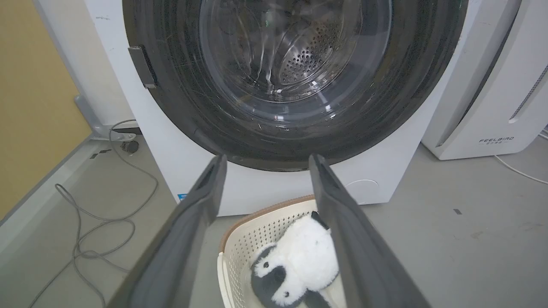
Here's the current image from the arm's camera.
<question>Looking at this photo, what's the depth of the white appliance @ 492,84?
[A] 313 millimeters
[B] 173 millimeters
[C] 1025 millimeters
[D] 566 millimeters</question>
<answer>[D]</answer>
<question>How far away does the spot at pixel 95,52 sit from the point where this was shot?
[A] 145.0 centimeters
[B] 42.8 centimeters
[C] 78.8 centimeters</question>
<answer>[C]</answer>
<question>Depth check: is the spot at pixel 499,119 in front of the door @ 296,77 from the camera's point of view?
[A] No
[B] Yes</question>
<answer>[A]</answer>
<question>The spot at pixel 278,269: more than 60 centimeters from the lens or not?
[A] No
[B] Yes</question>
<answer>[A]</answer>
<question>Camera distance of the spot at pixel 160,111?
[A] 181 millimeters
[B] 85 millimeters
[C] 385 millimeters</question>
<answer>[C]</answer>
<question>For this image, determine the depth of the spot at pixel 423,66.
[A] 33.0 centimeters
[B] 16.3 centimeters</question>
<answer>[A]</answer>
